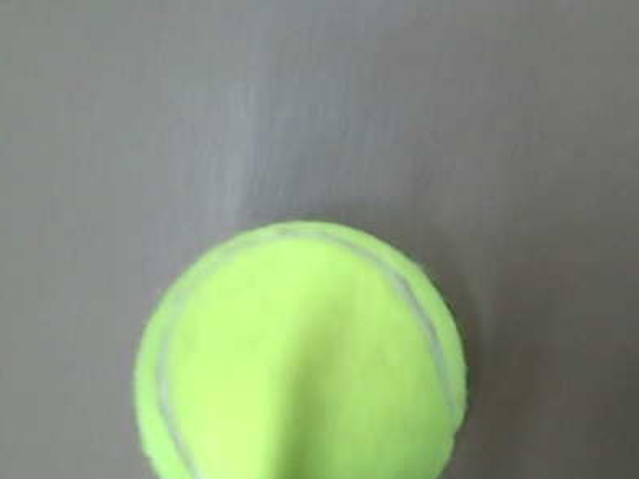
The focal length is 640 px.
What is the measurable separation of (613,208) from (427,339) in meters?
0.068

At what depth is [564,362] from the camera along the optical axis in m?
0.153

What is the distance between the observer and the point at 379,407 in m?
0.113

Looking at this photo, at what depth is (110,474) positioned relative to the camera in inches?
6.56

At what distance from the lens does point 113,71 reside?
169 millimetres

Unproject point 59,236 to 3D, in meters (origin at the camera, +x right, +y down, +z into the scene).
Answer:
(-0.066, 0.000, 0.170)

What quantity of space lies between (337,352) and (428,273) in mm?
52

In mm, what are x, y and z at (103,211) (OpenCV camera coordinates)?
(-55, -7, 169)

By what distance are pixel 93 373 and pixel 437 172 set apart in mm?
102

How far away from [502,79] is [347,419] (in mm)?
95

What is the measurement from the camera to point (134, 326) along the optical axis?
0.167m

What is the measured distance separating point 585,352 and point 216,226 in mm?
99

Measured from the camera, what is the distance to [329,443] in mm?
110

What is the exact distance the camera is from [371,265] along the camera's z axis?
4.85 inches

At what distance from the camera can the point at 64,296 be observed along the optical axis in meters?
0.169

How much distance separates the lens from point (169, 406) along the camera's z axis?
118 millimetres

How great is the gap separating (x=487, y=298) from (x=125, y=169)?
0.320 feet

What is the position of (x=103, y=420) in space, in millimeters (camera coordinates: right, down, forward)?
(-56, 47, 167)
